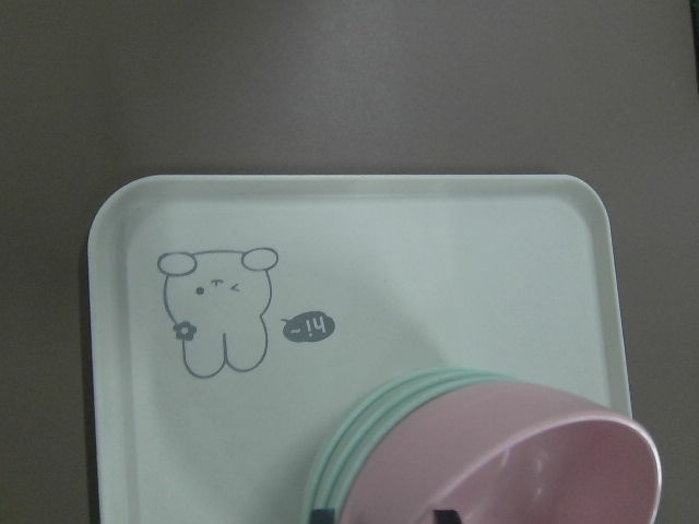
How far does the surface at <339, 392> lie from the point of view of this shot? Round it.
That's 0.28 metres.
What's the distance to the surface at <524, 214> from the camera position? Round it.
It's about 0.33 metres away.
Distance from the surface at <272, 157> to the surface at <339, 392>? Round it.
They're about 0.13 metres apart.
